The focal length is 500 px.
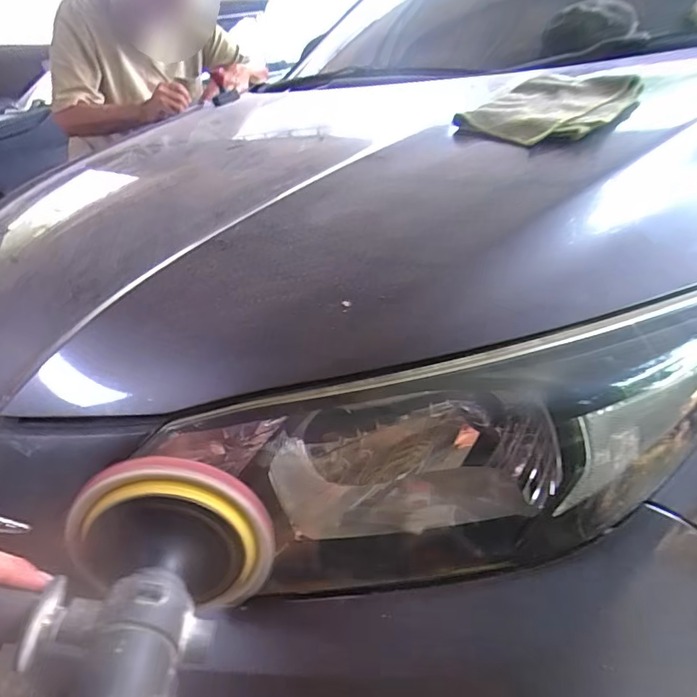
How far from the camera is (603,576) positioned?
0.344 meters

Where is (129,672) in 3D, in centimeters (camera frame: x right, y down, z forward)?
(-11.5, 17.0, 26.4)

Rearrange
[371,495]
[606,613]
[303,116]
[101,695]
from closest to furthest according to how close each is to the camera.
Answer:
[101,695] → [606,613] → [371,495] → [303,116]

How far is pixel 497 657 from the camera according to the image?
1.134ft

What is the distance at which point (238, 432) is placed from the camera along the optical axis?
40.6 centimetres

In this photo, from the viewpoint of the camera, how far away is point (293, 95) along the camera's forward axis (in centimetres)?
104.5

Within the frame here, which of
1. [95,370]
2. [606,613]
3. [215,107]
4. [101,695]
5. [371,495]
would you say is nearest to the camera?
[101,695]

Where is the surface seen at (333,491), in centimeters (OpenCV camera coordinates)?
(-1.4, 13.2, 46.4)

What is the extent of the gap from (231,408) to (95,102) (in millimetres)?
1322

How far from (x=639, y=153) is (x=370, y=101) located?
1.833 feet

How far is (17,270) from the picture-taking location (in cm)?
128.2

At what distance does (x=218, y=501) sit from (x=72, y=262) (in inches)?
45.25

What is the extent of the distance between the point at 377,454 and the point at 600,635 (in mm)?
209

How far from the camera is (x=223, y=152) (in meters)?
1.124

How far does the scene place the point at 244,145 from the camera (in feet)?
3.640

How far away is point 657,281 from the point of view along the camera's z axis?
39.6 cm

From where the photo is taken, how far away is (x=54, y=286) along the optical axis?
126.7 cm

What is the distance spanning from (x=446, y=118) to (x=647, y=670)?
0.825 metres

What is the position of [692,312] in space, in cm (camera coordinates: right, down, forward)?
(26.7, -2.8, 39.0)

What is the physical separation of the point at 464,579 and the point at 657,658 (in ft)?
0.487

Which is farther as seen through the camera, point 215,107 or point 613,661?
point 215,107

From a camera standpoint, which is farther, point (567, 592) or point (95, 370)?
point (95, 370)

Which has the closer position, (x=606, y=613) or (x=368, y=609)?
(x=606, y=613)
